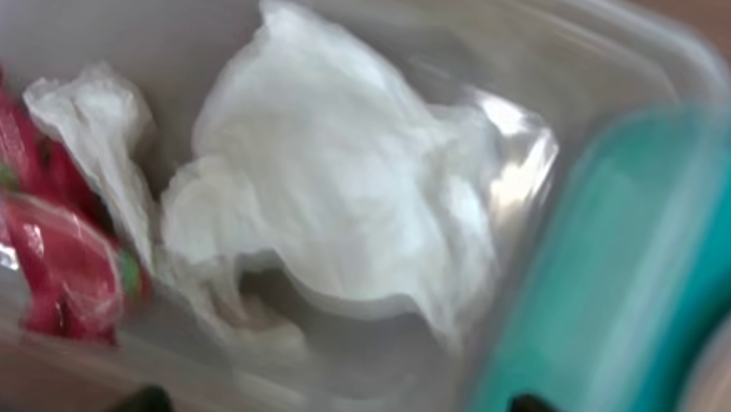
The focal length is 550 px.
Which lies at a shorter distance from the camera: pixel (489, 176) or pixel (76, 99)? Format: JSON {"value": "pixel (76, 99)"}
Is pixel (176, 195) out past 11 centimetres from the camera? Format: JSON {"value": true}
Pixel (489, 176) and pixel (673, 250): distance, in cm? Format: JSON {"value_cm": 8.3}
Give me the range from the camera to pixel (467, 263). (Unit: cm) Format: JSON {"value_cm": 22.1}
Estimate the camera's range to pixel (673, 250). (Unit: cm) Format: JSON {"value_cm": 23.1}
distance camera pixel (183, 81)
(Unit: cm) Format: JSON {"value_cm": 23.3}
What's the depth to pixel (84, 359), in cm? Format: JSON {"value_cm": 24.7}
